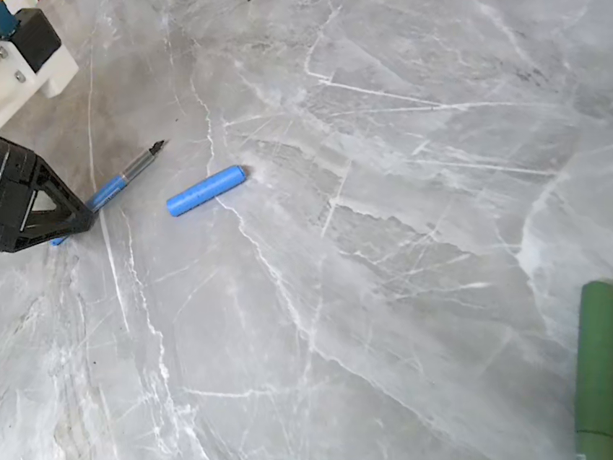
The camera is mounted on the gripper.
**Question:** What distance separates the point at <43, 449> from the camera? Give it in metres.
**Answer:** 0.277 m

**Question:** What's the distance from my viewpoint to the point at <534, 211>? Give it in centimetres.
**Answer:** 27.4 cm

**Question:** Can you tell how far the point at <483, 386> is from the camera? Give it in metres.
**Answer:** 0.239 m

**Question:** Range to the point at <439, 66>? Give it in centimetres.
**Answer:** 33.7 cm

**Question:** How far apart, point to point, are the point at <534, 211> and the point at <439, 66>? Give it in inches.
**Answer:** 4.3 in

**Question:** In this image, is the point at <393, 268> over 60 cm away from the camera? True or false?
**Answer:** false

